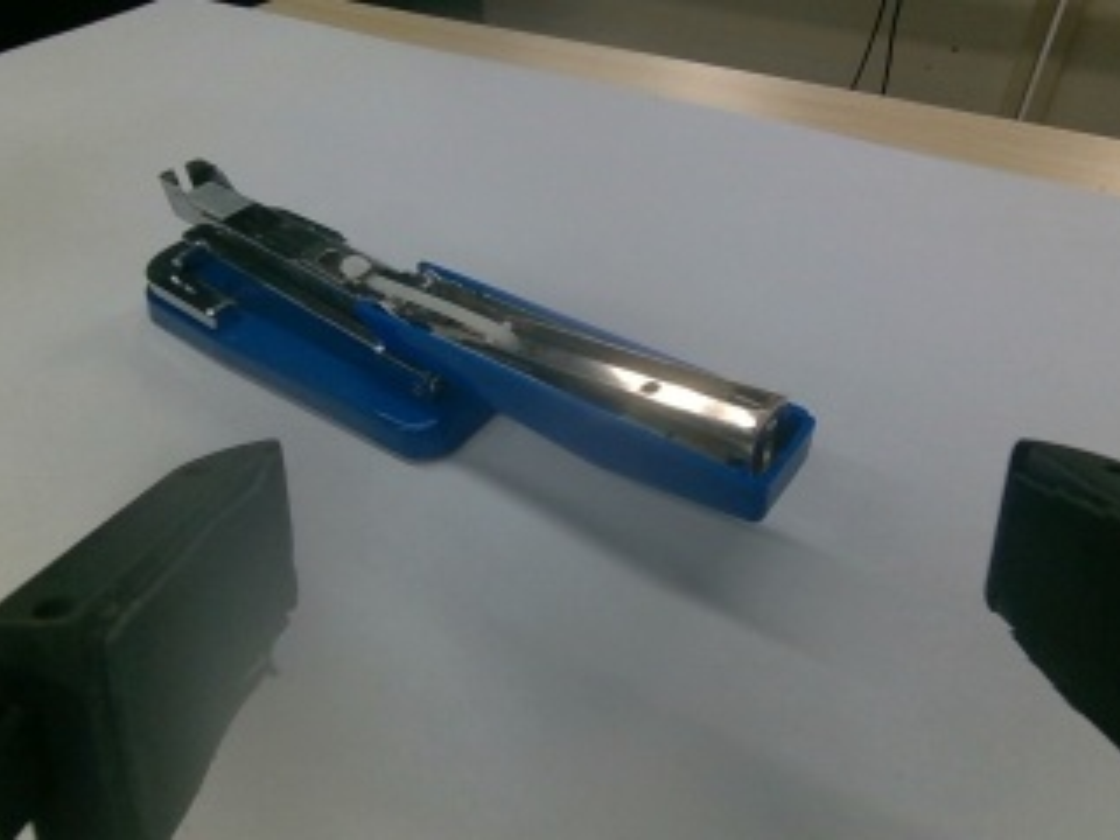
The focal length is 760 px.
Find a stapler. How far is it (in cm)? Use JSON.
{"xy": [460, 344], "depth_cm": 17.8}
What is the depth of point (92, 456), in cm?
20.4
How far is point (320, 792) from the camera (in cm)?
13.8
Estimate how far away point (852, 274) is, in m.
0.24
